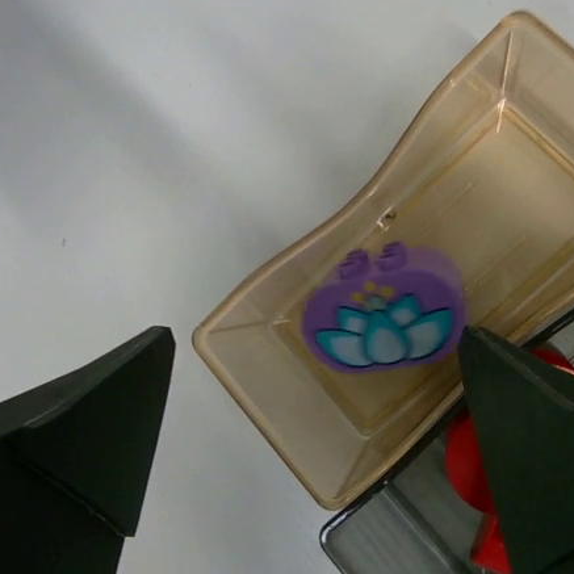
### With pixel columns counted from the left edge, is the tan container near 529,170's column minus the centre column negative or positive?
positive

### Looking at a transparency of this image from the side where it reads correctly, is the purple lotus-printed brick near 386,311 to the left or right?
right

